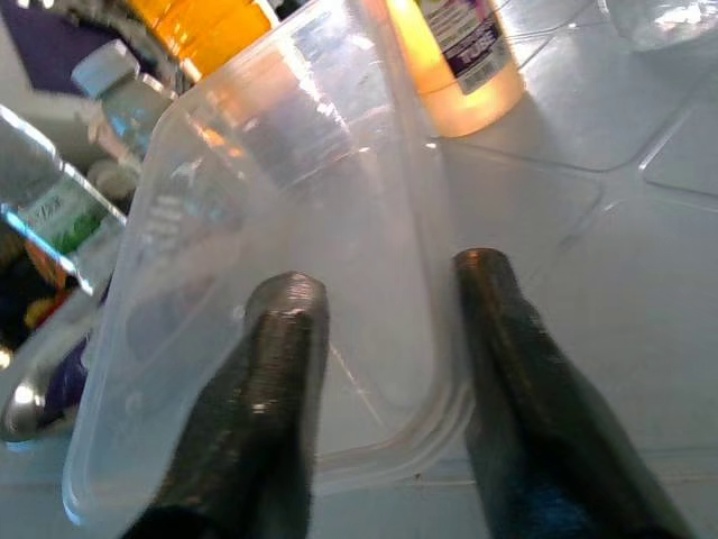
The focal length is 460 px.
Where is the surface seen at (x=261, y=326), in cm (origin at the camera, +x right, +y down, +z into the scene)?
(-1.7, 1.0, 7.6)

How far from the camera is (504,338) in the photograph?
72 millimetres

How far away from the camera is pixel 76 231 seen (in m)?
0.35

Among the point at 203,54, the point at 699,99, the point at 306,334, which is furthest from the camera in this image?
the point at 203,54

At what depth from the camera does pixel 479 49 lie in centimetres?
20.5

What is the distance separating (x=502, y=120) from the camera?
21.9 cm

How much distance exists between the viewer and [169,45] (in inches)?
9.22

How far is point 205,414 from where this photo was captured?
0.06 metres

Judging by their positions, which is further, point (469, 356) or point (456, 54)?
point (456, 54)

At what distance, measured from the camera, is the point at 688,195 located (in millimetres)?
130

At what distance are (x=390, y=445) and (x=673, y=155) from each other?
5.16 inches

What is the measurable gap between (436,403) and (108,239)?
36.4cm

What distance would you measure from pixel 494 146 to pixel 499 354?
155mm

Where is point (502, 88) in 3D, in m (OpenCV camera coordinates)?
(0.068, -0.087, 0.217)

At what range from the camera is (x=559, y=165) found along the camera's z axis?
0.17 metres

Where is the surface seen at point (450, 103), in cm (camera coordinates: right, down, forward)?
(4.3, -7.8, 21.5)

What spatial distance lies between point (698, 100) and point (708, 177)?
47 millimetres

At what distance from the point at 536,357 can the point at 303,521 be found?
0.141 feet

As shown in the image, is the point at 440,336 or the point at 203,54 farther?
the point at 203,54

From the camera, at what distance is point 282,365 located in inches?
2.63

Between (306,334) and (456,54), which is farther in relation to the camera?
(456,54)

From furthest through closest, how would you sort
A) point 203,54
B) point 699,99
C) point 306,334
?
point 203,54 → point 699,99 → point 306,334

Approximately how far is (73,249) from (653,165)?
39.0cm
